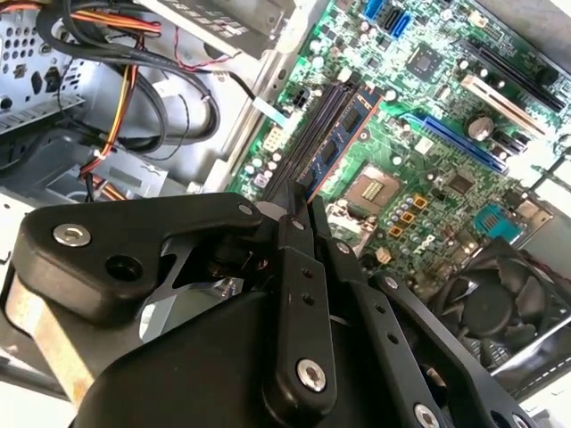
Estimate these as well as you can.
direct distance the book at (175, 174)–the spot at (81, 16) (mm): Book not visible.
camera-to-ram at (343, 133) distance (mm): 165
